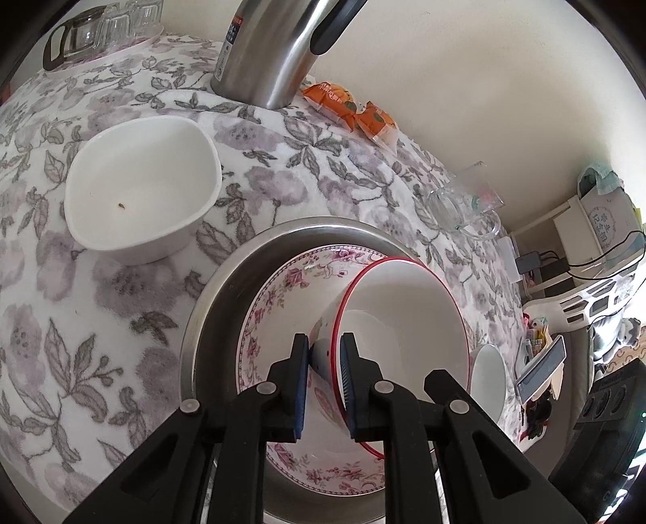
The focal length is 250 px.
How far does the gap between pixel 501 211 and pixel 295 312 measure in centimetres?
72.5

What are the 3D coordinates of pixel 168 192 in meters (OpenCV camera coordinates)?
(-0.133, -0.074, 0.177)

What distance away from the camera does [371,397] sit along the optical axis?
73 mm

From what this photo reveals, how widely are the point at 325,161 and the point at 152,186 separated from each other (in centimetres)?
19.6

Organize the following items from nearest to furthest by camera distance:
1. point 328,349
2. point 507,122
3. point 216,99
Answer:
point 328,349, point 216,99, point 507,122

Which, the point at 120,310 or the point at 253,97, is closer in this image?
the point at 120,310

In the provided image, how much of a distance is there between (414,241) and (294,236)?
0.21 metres

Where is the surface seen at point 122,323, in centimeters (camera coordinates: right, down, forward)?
(-14.1, 3.3, 13.2)

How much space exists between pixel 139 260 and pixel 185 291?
43mm

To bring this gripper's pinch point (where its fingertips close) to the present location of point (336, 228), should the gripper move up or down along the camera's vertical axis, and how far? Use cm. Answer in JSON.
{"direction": "up", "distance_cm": 7.1}

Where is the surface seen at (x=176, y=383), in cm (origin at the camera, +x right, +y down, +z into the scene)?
(-10.1, 7.3, 13.9)

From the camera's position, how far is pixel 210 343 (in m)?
0.11

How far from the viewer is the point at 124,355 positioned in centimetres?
12.5

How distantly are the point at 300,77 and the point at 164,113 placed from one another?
0.18 metres

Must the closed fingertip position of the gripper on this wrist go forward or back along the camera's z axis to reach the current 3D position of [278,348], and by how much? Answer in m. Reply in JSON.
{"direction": "forward", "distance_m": 0.022}

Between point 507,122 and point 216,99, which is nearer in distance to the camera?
point 216,99

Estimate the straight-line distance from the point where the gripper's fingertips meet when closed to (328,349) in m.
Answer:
0.03

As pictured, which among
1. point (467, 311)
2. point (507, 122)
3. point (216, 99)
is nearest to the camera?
point (216, 99)

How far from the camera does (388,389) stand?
7.4 centimetres

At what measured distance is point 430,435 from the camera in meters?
0.06

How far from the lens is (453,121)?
40.8cm

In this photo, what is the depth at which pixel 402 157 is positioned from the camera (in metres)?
0.38

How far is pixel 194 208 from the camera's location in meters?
0.18

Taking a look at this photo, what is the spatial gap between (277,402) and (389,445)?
3.8 centimetres

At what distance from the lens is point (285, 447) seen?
12.1 centimetres

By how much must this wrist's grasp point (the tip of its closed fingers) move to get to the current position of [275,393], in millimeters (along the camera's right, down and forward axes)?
(-15, 4, -56)

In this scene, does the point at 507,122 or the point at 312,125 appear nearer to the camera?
the point at 312,125
